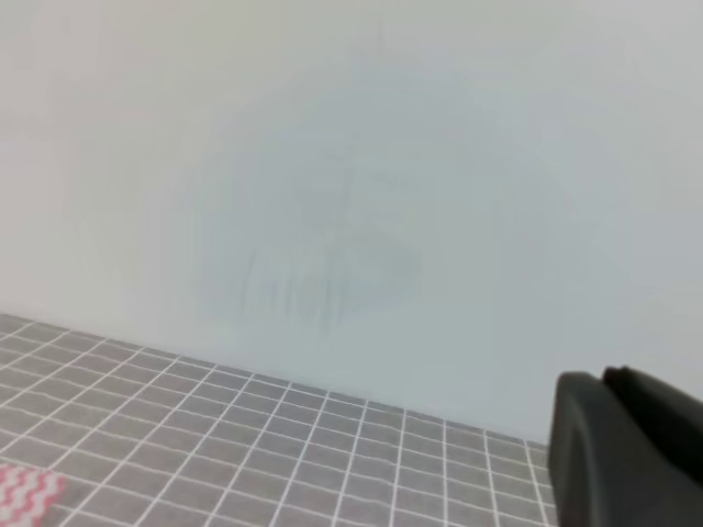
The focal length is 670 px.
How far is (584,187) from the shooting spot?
0.644m

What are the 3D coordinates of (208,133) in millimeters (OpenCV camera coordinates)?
(-138, -156, 702)

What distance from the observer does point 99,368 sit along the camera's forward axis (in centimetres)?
70.5

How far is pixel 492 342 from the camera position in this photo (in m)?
0.706

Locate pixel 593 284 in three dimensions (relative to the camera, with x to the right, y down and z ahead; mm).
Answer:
(253, 3, 670)

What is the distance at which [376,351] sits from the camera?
73.5cm

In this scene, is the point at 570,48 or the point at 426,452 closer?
the point at 570,48

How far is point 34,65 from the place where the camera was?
71.6cm

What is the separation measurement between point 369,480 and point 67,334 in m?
0.396

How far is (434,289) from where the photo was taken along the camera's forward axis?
27.62 inches

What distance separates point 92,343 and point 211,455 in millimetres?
256

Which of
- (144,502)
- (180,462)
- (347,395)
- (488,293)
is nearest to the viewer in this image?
(144,502)

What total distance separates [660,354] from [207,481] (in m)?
0.459

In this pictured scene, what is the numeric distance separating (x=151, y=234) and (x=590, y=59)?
0.481 meters

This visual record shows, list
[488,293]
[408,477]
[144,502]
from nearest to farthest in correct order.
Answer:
[144,502] → [408,477] → [488,293]

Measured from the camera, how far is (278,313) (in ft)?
2.440

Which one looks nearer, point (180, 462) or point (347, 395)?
point (180, 462)

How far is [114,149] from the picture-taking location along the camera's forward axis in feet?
2.381

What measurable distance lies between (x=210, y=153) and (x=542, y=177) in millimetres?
339

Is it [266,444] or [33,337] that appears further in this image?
[33,337]

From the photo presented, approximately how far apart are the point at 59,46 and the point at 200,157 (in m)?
0.185

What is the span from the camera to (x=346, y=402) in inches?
29.37

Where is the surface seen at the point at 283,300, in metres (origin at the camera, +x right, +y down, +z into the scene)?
(-0.062, 0.020, 0.738)
